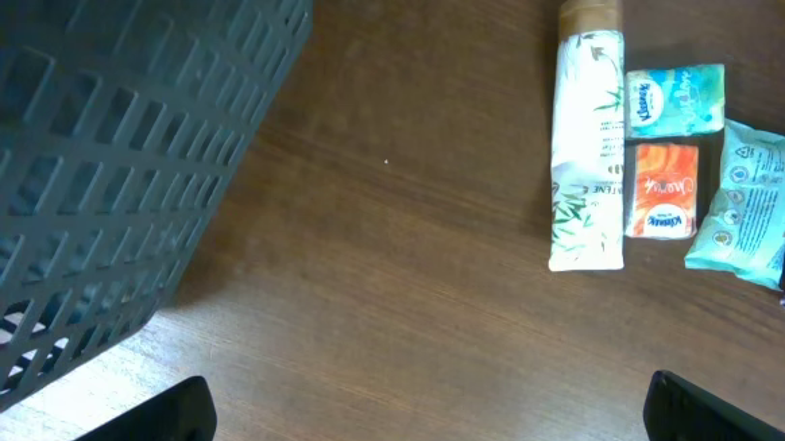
**Question:** Lining up with the dark grey slatted plastic basket at (142, 80) — what's the left/right and up/down move for the gripper? In centimeters, please. Format: JSON Positive means right and up.
**Answer:** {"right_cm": -13.3, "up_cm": 5.2}

